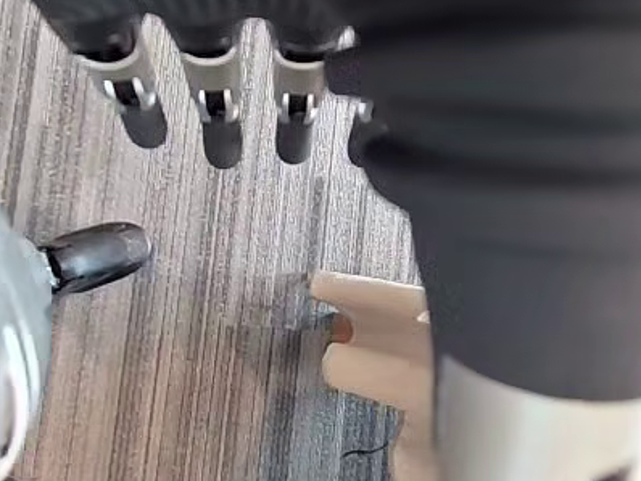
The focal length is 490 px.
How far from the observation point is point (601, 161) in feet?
0.162

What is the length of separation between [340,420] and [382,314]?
0.191 m

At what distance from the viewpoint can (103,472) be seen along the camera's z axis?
52.8cm

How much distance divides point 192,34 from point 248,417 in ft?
1.794

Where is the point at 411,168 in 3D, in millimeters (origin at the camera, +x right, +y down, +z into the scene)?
(11, -9, 61)

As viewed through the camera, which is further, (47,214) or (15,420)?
(47,214)

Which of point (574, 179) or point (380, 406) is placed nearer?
point (574, 179)

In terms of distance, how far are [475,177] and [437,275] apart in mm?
15

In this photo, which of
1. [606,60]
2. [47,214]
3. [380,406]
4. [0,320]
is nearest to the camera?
[606,60]

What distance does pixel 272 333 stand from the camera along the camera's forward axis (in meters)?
0.600

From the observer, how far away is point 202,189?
565mm

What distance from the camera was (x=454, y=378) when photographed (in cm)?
6.9

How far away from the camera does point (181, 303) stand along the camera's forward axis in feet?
1.825

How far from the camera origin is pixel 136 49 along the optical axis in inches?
4.84

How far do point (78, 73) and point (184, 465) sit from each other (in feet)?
1.532

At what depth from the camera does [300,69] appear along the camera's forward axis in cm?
13.8

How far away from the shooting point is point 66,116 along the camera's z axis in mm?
508

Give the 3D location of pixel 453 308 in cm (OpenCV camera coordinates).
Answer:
(1.7, 0.9, 6.4)

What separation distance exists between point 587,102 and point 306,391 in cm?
60.8

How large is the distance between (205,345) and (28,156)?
289mm

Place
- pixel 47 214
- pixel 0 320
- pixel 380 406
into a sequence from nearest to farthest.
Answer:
1. pixel 0 320
2. pixel 47 214
3. pixel 380 406

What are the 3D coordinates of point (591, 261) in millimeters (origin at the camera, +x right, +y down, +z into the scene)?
(28, 2, 53)

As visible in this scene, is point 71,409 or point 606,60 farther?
point 71,409
